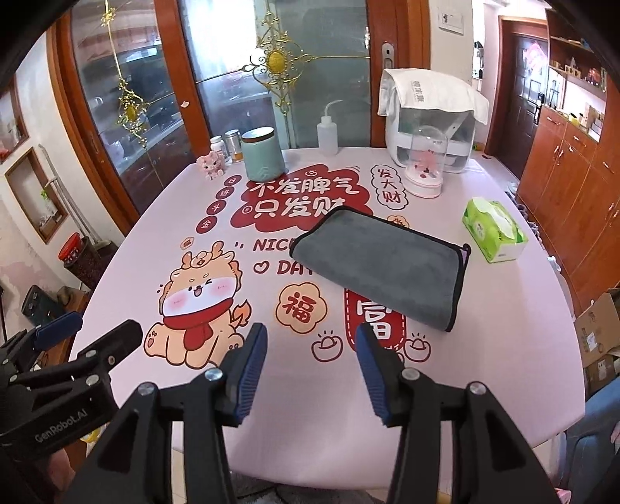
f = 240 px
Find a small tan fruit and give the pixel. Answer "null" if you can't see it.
null
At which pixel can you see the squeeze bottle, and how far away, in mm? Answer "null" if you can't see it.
(328, 136), 649 millimetres
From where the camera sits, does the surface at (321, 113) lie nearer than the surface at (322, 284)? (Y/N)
N
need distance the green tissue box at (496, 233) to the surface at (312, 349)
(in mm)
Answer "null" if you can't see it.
Straight line: 398 millimetres.
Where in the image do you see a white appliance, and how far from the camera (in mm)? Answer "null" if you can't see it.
(432, 121), 497 millimetres
